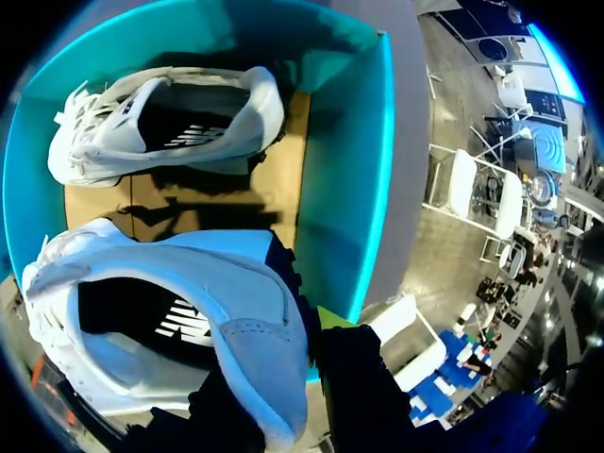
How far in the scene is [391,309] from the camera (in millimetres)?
956

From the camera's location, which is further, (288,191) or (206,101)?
(288,191)

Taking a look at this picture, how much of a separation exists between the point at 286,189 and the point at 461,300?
12.420 feet

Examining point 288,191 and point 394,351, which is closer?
point 288,191

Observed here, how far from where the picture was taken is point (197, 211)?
0.205 meters

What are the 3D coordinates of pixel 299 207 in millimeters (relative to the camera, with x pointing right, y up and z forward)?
(-1, 29, 239)

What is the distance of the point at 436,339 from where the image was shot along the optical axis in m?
0.951

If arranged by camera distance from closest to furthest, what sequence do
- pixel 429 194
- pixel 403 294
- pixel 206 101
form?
pixel 206 101
pixel 403 294
pixel 429 194

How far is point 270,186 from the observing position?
0.222 meters

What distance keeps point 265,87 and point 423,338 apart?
3.407 metres

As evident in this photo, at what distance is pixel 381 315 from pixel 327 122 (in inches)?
41.39

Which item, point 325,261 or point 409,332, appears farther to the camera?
point 409,332

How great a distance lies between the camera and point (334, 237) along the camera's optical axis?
0.159 meters

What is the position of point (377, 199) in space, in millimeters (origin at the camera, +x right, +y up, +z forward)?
(46, 19, 111)

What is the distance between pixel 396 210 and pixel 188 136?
30.8 cm

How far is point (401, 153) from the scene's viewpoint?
273 mm

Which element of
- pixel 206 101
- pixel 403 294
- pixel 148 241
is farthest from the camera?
pixel 403 294

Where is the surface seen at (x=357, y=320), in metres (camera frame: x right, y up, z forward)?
(0.043, -0.068, 0.137)

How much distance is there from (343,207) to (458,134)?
2.125 metres

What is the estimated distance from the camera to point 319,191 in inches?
7.33

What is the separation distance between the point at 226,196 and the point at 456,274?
9.310 feet

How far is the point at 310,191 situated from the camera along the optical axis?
0.680 ft

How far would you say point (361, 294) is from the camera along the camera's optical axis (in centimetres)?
13.0
